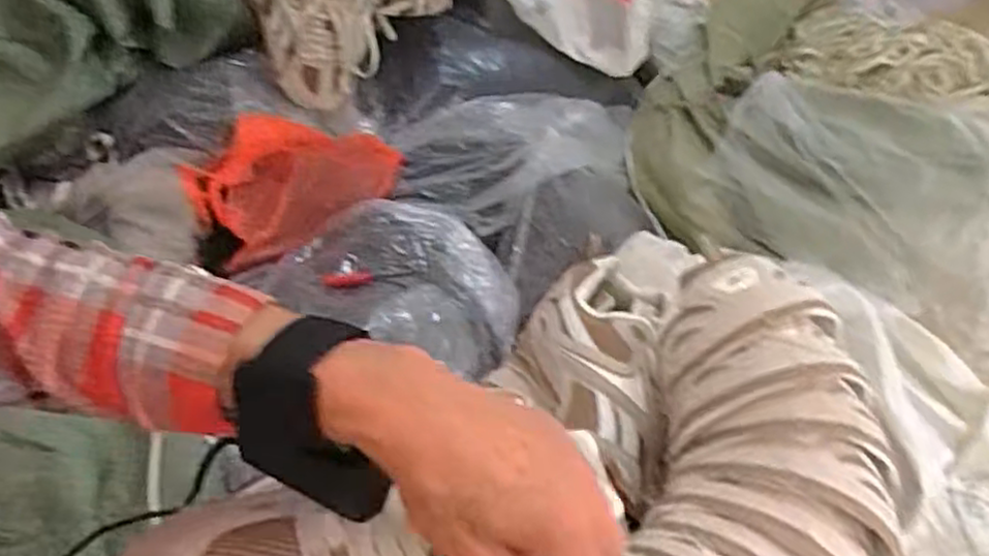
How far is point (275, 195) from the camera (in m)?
0.913
